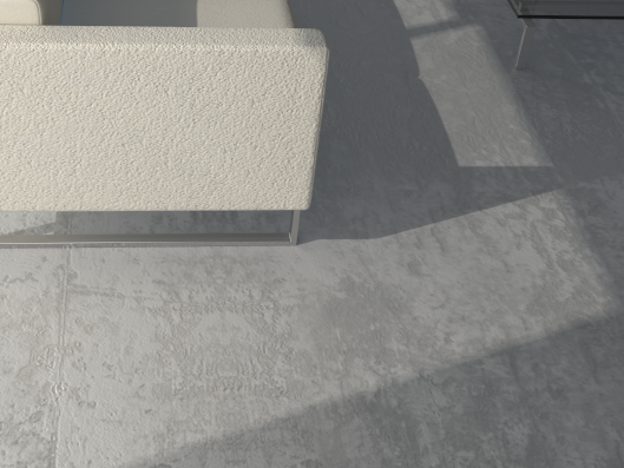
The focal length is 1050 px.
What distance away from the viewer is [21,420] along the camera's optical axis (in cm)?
209

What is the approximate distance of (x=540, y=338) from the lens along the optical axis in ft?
7.98

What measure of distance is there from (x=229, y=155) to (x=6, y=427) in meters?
0.76

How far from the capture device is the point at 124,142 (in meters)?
2.27

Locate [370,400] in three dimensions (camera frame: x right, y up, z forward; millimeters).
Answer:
(124, -354, 2237)

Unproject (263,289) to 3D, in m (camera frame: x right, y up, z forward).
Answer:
(-0.11, -0.13, 2.46)

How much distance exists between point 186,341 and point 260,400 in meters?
0.23

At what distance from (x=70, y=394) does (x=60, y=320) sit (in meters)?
0.22

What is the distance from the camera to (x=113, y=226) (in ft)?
8.48

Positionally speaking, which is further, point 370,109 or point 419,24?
point 419,24

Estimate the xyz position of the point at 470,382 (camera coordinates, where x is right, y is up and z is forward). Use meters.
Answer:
(0.34, -0.32, 2.31)

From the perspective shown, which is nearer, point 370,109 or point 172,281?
point 172,281

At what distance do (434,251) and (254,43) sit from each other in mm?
768

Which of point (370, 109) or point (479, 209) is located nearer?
point (479, 209)

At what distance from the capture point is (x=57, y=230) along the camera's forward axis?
2.55m

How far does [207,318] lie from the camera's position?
2.37 meters

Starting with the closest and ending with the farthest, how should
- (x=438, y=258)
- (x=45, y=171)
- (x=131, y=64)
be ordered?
1. (x=131, y=64)
2. (x=45, y=171)
3. (x=438, y=258)

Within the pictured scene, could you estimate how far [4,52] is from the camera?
2.09 metres

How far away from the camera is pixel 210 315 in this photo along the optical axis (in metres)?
2.38

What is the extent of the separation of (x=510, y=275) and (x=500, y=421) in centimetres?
48

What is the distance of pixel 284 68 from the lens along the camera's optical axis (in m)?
2.20

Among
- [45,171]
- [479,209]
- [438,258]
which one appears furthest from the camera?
[479,209]

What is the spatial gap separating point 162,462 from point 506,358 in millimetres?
815
